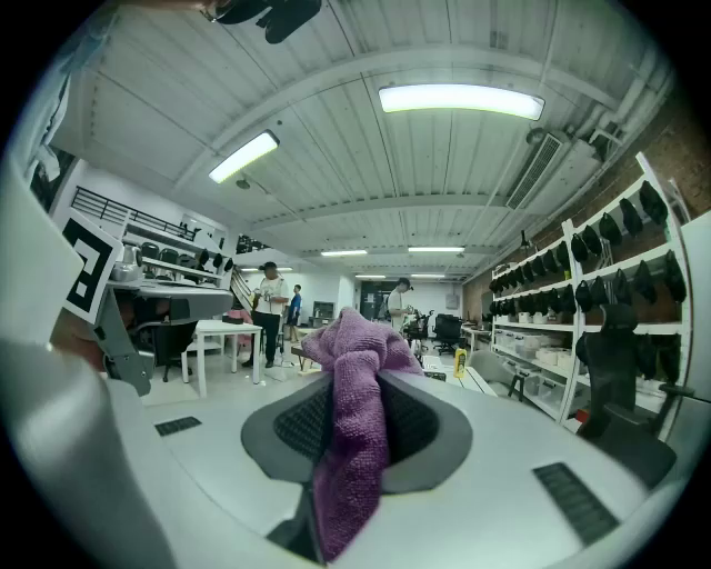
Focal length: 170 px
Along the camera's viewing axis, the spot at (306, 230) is 13.1 ft out.
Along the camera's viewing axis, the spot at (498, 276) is 8.4 ft out.
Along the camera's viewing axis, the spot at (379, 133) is 4.8 ft out.
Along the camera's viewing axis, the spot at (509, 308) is 7.0 ft out.
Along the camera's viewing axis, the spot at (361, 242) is 15.1 ft out.
